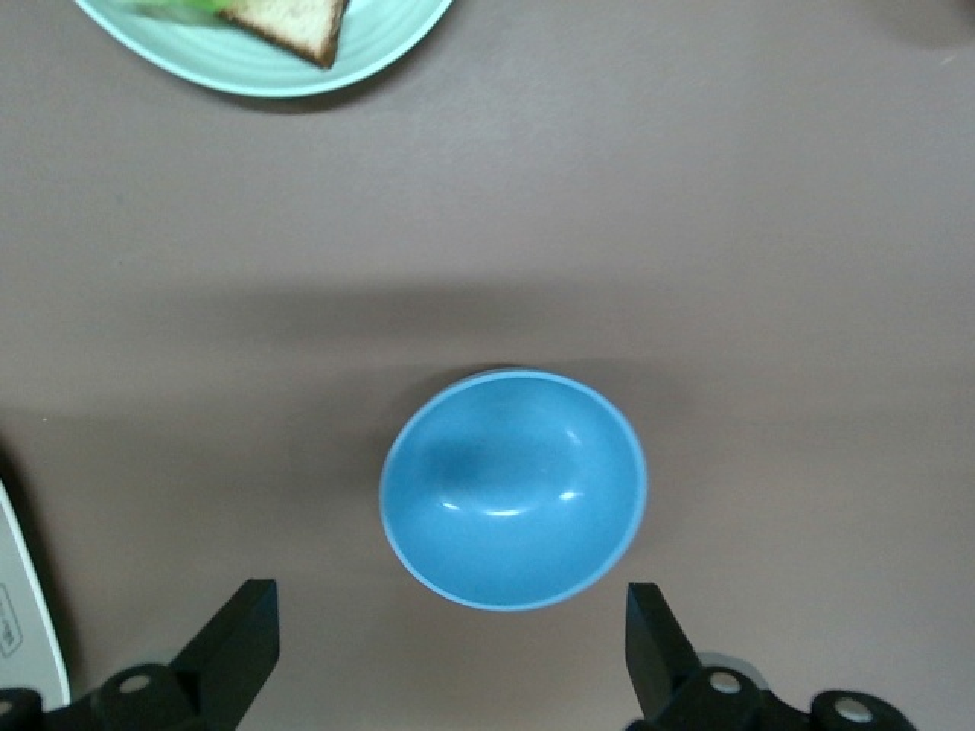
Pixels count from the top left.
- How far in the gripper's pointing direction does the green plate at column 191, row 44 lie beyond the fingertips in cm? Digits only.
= 11.5
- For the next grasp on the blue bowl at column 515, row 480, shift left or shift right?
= right
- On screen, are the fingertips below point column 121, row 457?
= yes
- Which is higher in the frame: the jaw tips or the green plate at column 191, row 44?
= the green plate at column 191, row 44
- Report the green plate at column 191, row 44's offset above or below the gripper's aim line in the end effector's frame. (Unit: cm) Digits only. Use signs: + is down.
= -19.9
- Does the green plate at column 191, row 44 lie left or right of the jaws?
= left
